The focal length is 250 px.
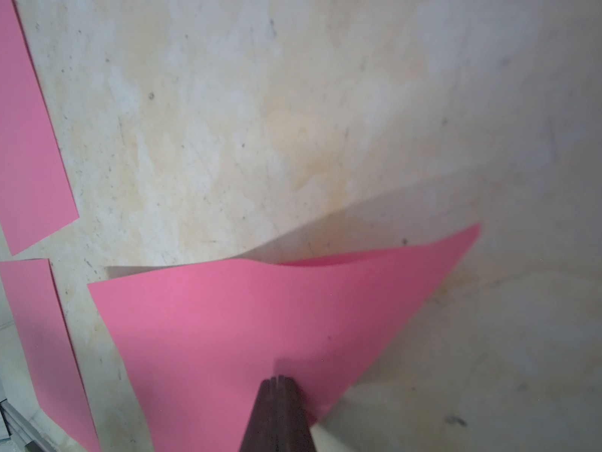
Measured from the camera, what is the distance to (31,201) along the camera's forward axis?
0.530 feet

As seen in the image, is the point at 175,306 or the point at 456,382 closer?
the point at 456,382

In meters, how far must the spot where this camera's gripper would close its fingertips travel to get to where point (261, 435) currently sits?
0.031

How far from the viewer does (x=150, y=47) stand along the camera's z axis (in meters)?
0.091

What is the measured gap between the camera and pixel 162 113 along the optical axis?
9.4 cm

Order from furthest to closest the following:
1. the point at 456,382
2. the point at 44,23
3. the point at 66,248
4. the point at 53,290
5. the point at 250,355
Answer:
the point at 53,290
the point at 66,248
the point at 44,23
the point at 250,355
the point at 456,382

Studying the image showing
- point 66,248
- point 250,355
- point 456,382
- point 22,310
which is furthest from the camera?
point 22,310

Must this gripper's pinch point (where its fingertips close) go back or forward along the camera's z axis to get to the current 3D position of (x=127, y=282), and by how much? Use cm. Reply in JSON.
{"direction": "forward", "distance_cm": 3.3}

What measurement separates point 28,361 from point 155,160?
302mm

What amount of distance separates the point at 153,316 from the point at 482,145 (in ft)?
0.450

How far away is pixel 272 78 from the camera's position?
0.073 metres

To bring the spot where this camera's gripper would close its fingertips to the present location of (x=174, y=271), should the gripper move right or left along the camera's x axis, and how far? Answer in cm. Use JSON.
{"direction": "left", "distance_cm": 4.8}

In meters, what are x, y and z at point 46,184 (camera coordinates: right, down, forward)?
(-0.162, -0.025, 0.147)

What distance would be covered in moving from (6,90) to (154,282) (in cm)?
15.8

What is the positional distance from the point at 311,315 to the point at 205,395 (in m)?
0.071

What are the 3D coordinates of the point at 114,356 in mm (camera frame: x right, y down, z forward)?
(-121, 79, 151)

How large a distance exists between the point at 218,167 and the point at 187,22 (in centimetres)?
4.4

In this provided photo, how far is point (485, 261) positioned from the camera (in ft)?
0.185

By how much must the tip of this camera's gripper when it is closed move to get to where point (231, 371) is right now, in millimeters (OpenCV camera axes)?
(-20, -2, 1)

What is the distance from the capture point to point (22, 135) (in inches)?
5.85

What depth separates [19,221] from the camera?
0.177 metres

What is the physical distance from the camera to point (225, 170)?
86mm

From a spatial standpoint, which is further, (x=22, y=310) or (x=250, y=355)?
(x=22, y=310)

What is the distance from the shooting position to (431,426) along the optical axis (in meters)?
0.068

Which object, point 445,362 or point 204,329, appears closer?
point 445,362

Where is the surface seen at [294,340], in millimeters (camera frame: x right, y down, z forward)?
(-2, 33, 77)

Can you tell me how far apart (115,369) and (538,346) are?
0.208 metres
